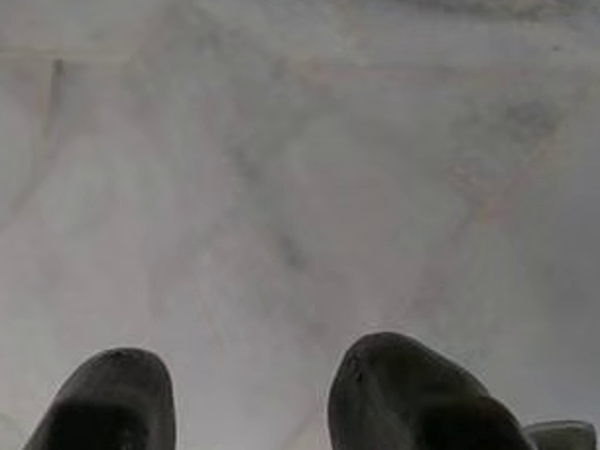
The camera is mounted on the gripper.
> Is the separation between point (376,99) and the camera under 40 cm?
No.
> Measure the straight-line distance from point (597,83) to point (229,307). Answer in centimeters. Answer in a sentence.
Measured in 3D, the distance from point (597,83) to point (229,307) is 34.1 cm.
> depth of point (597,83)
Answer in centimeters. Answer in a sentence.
Looking through the camera, point (597,83) is about 67.5 cm away.
